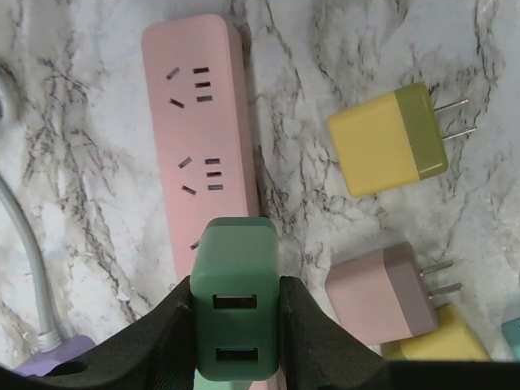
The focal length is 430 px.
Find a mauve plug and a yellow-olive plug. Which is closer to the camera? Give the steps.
Mauve plug: at (379, 305), depth ≈ 20.9 cm
Yellow-olive plug: at (389, 137), depth ≈ 18.7 cm
Depths: 18.7 < 20.9
Closer: yellow-olive plug
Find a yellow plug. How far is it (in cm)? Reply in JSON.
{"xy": [446, 339], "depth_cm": 20.7}
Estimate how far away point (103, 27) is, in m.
0.23
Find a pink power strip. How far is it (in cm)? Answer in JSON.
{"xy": [206, 117], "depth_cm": 20.5}
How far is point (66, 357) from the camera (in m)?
0.27
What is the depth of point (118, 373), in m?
0.07
